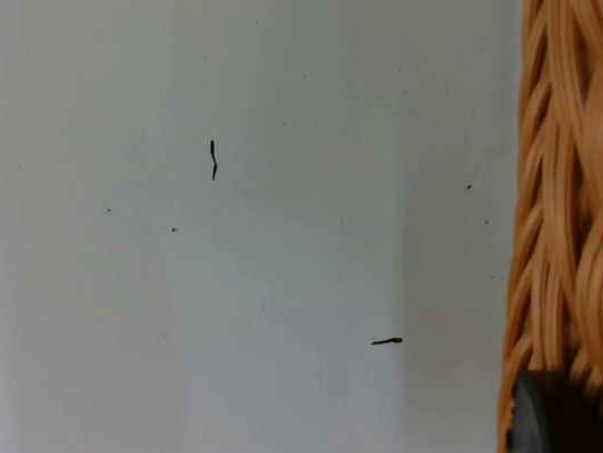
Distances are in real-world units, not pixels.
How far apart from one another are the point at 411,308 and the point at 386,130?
68mm

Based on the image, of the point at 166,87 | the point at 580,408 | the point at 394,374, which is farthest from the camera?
the point at 394,374

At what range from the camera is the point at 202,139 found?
0.750ft

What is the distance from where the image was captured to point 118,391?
8.94 inches

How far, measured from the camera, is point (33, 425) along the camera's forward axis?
0.216 meters

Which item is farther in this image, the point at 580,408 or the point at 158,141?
the point at 158,141

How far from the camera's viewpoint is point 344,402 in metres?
0.258

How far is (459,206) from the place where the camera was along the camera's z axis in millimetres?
266

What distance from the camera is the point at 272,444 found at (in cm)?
24.9

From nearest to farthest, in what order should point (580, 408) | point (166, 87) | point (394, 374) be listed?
point (580, 408)
point (166, 87)
point (394, 374)

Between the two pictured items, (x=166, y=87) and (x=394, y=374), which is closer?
(x=166, y=87)

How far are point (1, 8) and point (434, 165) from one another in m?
0.153

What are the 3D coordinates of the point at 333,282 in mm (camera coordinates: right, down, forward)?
(12, 20, 250)

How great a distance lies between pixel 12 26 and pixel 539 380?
17.1 cm

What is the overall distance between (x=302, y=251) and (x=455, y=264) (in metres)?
0.065

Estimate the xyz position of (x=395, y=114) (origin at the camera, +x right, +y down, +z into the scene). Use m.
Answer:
(0.034, -0.041, 0.252)

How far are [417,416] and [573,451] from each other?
16.2 cm

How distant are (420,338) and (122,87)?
0.142 m

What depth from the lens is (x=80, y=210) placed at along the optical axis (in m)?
0.217

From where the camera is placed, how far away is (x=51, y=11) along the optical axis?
0.681 ft

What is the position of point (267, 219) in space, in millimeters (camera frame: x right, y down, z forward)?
(-12, -2, 239)

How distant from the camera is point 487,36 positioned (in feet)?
0.862
